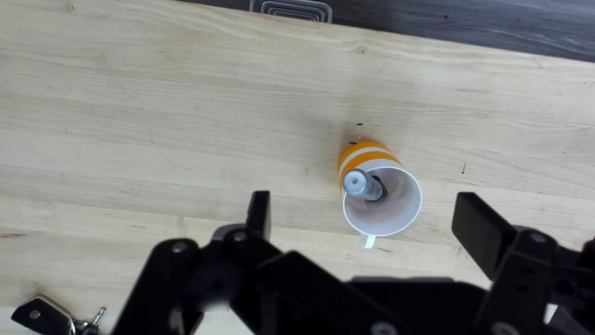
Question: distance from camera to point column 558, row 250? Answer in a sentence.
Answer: Point column 558, row 250 lies at roughly 11.2 cm from the camera.

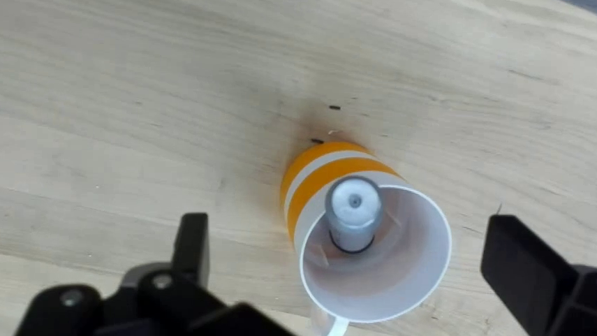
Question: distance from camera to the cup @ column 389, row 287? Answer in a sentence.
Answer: The cup @ column 389, row 287 lies at roughly 26.9 cm from the camera.

